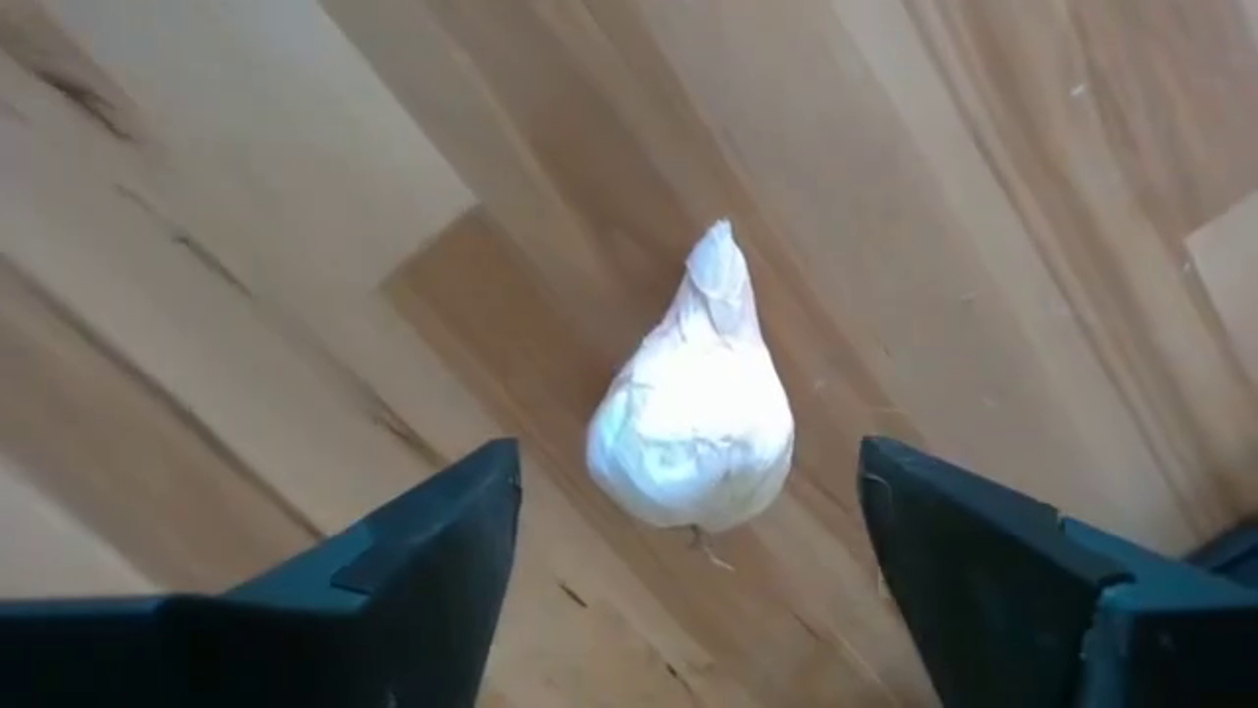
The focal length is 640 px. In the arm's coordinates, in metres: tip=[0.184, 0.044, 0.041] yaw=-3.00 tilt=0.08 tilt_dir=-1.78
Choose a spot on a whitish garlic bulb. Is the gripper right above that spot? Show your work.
Whitish garlic bulb: at (692, 425)
Going straight down, the gripper lands at: (694, 429)
Error right in the image ≈ 0.000 m
Error up in the image ≈ 0.001 m
Image right, in the arm's axes = (cos(yaw), sin(yaw)) = (cos(-3.00), sin(-3.00)) = (-0.990, -0.141)
Image up, in the arm's axes = (-sin(yaw), cos(yaw)) = (0.141, -0.990)
Move = error right × image right + error up × image up = 0.000 × (-0.990, -0.141) + 0.001 × (0.141, -0.990) = (0.000, -0.001) m
Goal = tip + move = (0.184, 0.044) + (0.000, -0.001) = (0.184, 0.043) m
Length of the move = √(0.000² + (-0.001)²) = 0.001 m
Lined up (within 0.02 m)? 0.001 < 0.02, so yes
